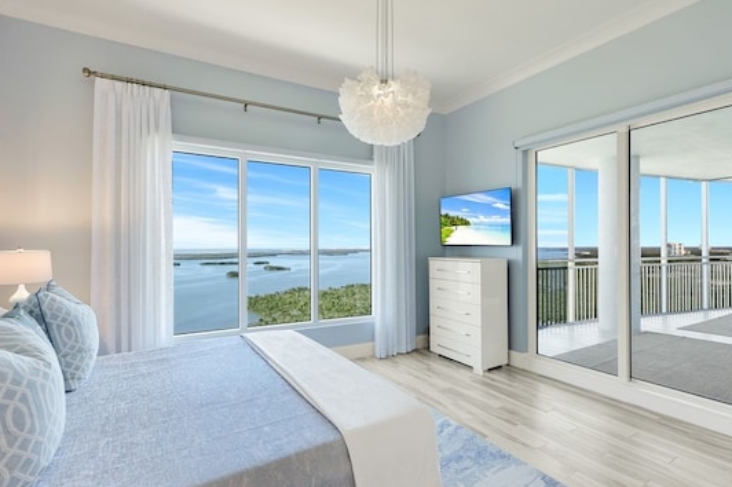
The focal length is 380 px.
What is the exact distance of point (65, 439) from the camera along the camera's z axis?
1.33 metres

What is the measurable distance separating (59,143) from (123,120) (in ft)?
1.62

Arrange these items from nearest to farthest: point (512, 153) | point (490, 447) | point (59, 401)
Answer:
point (59, 401)
point (490, 447)
point (512, 153)

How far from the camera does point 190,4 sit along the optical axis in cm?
291

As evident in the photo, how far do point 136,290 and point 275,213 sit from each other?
1.48 m

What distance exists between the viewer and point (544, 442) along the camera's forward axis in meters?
2.44

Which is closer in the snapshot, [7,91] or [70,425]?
[70,425]

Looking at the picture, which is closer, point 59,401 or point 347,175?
point 59,401

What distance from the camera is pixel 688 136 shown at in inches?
112

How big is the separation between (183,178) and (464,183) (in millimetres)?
3077

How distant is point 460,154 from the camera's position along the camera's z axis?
468 cm

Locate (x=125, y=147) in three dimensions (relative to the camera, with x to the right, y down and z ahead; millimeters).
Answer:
(-1955, -780, 3193)

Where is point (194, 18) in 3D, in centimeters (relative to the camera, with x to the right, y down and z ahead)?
(-136, -179, 309)

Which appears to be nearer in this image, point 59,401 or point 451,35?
point 59,401

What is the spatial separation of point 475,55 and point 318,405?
11.3 feet

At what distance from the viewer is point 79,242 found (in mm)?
3139

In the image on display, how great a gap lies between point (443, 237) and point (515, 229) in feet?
3.28

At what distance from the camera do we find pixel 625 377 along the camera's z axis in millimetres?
3054

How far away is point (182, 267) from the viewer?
12.2ft

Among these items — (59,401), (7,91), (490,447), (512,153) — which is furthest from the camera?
(512,153)

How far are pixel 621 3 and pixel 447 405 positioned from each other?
333cm

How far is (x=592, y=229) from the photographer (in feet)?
11.7

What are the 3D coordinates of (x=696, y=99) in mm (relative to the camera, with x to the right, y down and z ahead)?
(2281, -989, 2556)
